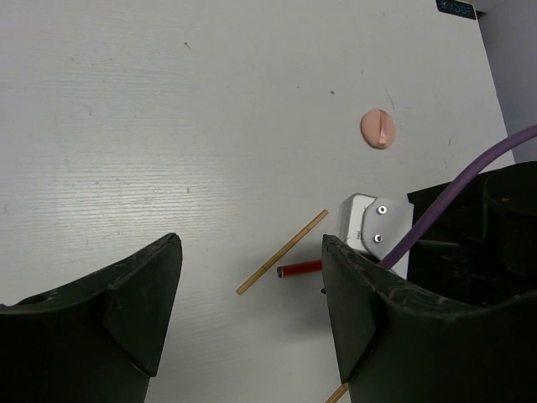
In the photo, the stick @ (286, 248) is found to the right of the gripper.
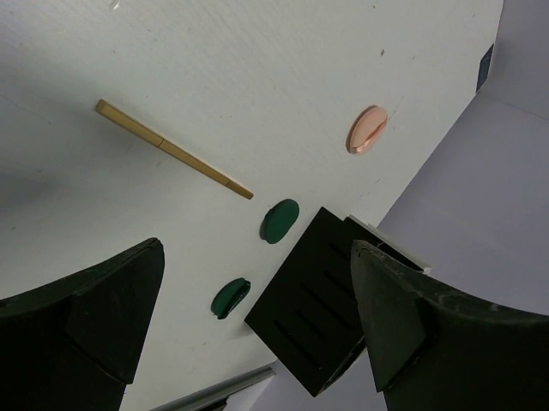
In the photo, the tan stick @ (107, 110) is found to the left of the gripper.
